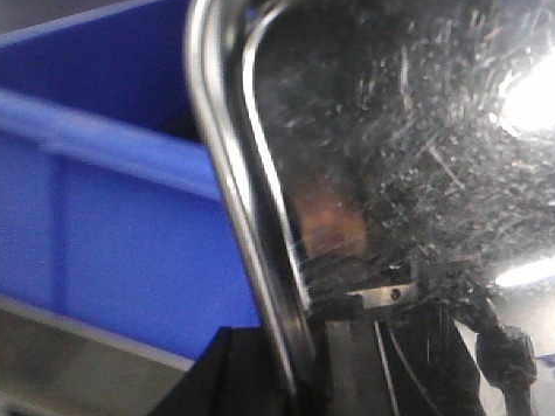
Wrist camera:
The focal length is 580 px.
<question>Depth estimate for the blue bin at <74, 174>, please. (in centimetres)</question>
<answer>34 centimetres.</answer>
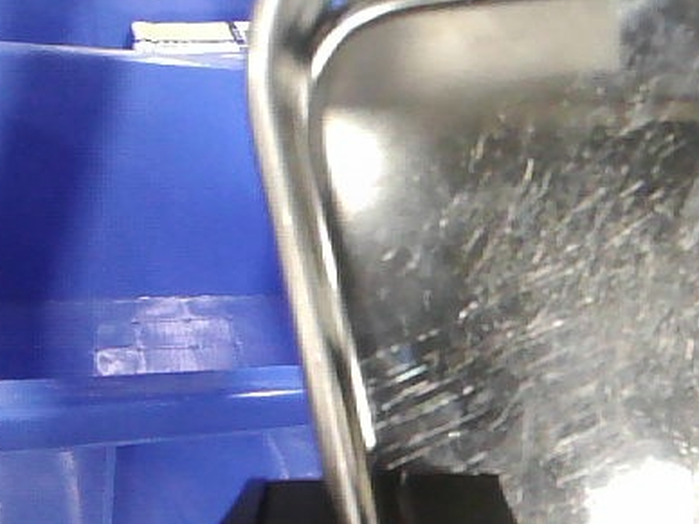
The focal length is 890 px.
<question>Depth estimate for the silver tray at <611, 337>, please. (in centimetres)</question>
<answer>12 centimetres.</answer>
